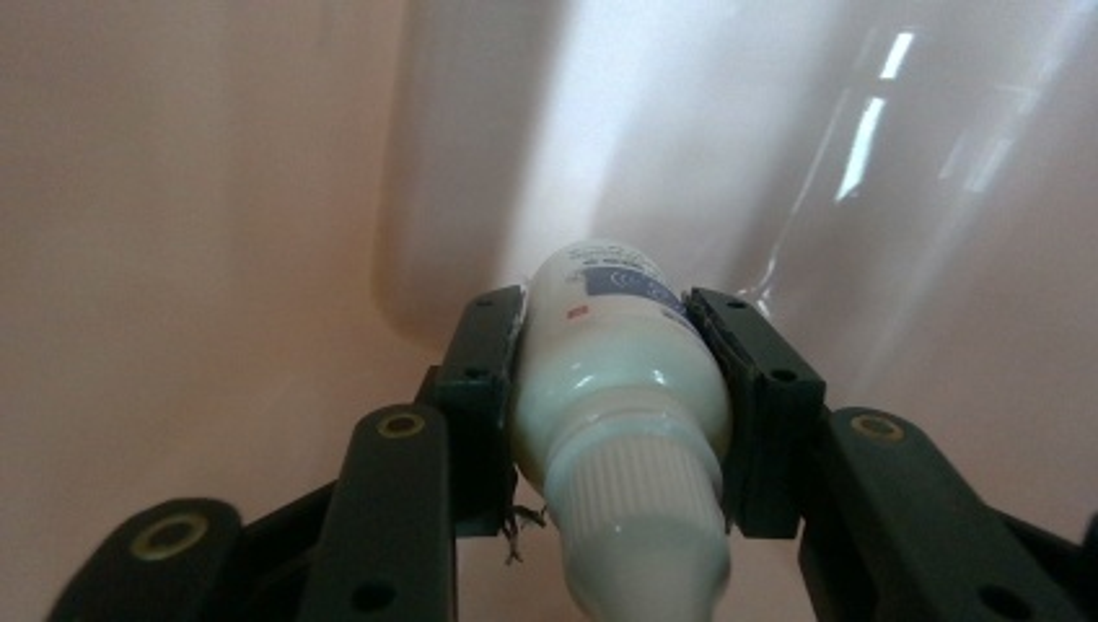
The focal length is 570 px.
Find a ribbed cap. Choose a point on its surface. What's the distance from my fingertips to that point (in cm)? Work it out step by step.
Where the fingertips would meet: pixel (592, 343), depth ≈ 11.2 cm
Ribbed cap: pixel (630, 498), depth ≈ 6.0 cm
Ahead = object depth − fingertip depth = 6.0 − 11.2 = -5.2 cm
Right of the fingertips ≈ 0.0 cm
Down from the fingertips ≈ 1.4 cm
Straight-line distance = √(ahead² + right² + down²) = √((-5.2)² + 0.0² + 1.4²) = 5.4 cm
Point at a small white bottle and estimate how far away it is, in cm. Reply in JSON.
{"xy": [620, 410], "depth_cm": 6.9}
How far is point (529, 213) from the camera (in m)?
0.15
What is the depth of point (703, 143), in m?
0.14
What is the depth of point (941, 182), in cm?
13.4
